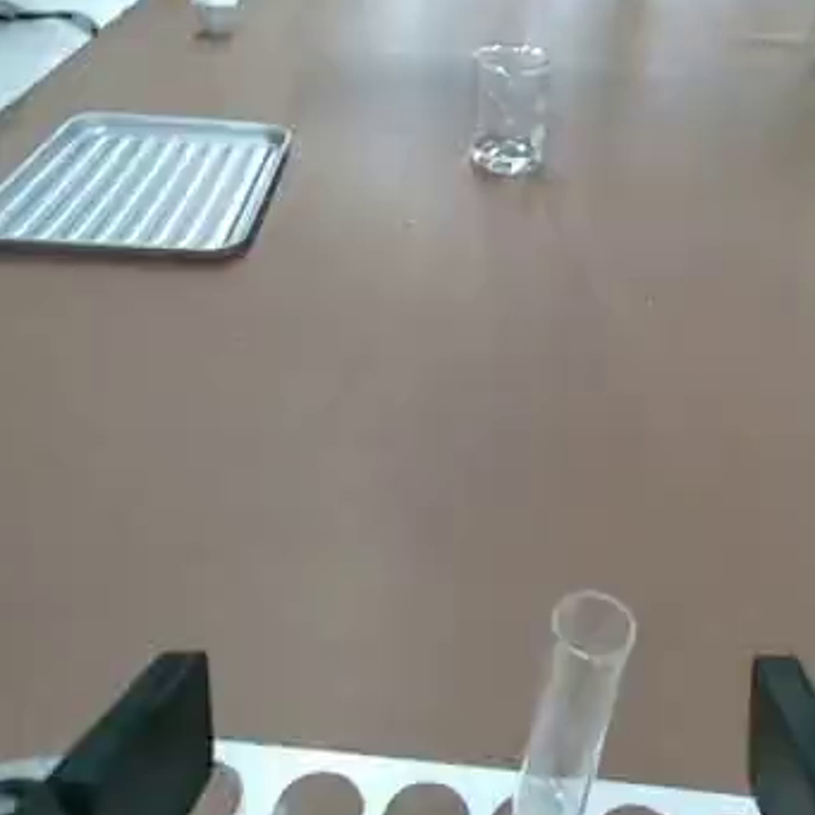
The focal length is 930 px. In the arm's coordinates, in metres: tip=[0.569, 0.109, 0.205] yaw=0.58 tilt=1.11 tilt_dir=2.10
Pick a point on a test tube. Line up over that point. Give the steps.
Test tube: pixel (570, 727)
Spot straight below the gripper: below the picture
Error right in the picture ≈ 0.021 m
Error up in the picture ≈ 0.027 m
Picture right, in the arm's axes = (cos(yaw), sin(yaw)) = (cos(0.58), sin(0.58)) = (0.836, 0.548)
Picture up, in the arm's axes = (-sin(yaw), cos(yaw)) = (-0.548, 0.836)
Move = error right * picture right + error up * picture up = 0.021 * (0.836, 0.548) + 0.027 * (-0.548, 0.836) = (0.003, 0.034) m
Target = tip + move = (0.569, 0.109) + (0.003, 0.034) = (0.572, 0.143) m
Length of the move = sqrt(0.003^2 + 0.034^2) = 0.034 m
Lined up already (within 0.02 m)? 0.034 >= 0.02, so no
